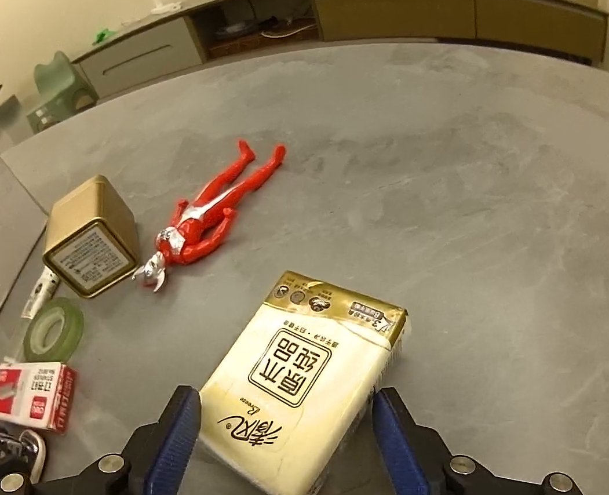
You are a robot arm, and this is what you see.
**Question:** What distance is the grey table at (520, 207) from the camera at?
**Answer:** I'd estimate 0.173m.

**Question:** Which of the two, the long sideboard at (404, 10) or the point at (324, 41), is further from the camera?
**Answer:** The more distant is the point at (324, 41).

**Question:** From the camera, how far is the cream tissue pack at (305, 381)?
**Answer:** Roughly 0.109m from the viewpoint.

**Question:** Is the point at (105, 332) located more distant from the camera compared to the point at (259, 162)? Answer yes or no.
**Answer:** No.

